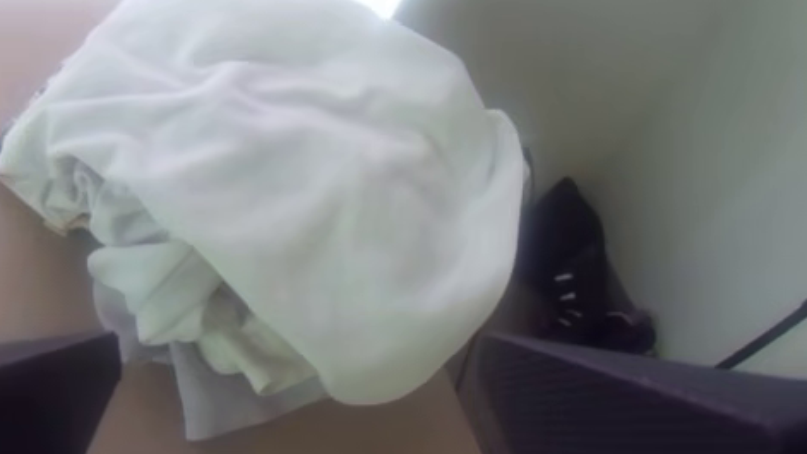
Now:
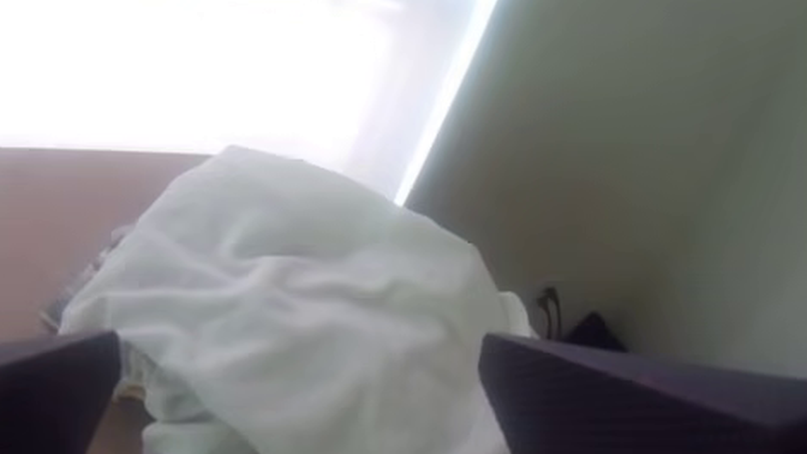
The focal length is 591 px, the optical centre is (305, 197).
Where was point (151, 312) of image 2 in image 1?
[96, 121]
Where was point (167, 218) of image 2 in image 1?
[118, 30]
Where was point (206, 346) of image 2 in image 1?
[158, 153]
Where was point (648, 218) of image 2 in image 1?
[624, 84]
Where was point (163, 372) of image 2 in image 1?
[110, 187]
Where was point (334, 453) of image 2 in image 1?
[307, 273]
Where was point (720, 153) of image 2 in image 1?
[700, 27]
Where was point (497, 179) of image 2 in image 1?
[471, 28]
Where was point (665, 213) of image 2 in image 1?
[641, 81]
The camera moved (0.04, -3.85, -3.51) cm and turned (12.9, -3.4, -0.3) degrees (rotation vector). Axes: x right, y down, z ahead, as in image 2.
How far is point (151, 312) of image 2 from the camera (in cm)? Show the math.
Match in image 1: (96, 121)
Lens distortion: too large to triangulate
Estimated depth ~ 31.2 cm
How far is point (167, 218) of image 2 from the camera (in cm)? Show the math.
Match in image 1: (118, 30)
Lens distortion: too large to triangulate
Estimated depth ~ 39.6 cm
